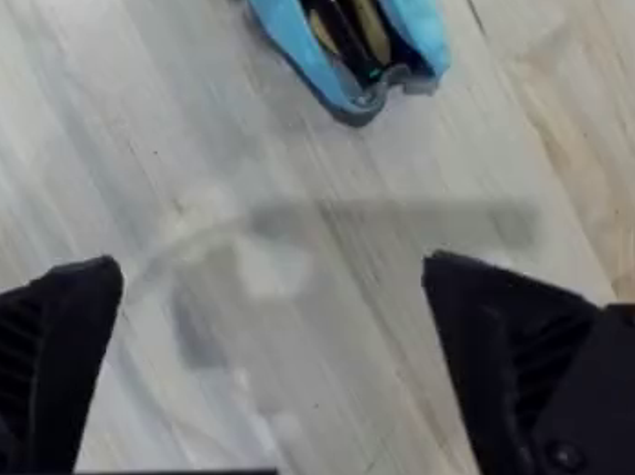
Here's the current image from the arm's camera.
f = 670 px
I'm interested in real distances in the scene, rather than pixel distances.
point-to-point distance the spot at 436,371–the spot at 46,243 = 10 in
measured distance the spot at 251,316 to the spot at 74,242 = 5 in
viewer distance to the spot at 436,371 = 17 in
